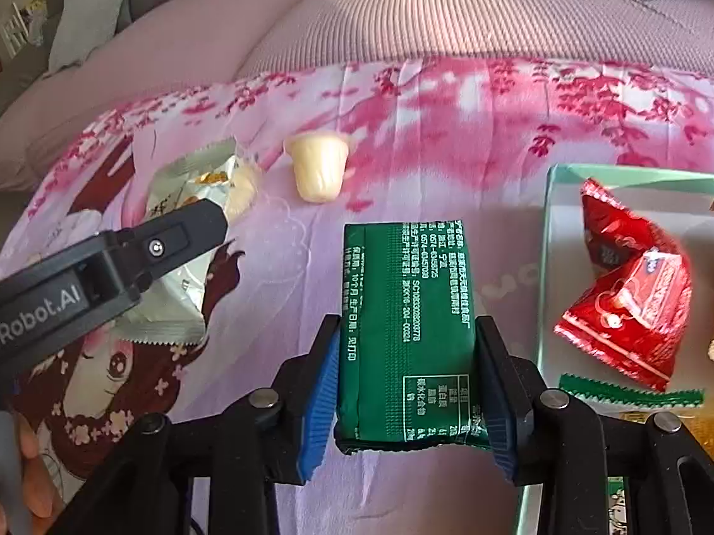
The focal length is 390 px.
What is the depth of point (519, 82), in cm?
27.8
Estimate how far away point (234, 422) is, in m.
0.068
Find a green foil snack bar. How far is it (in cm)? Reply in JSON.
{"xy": [409, 383], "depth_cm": 9.9}
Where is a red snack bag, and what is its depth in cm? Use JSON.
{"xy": [630, 320], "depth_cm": 12.6}
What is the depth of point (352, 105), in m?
0.299
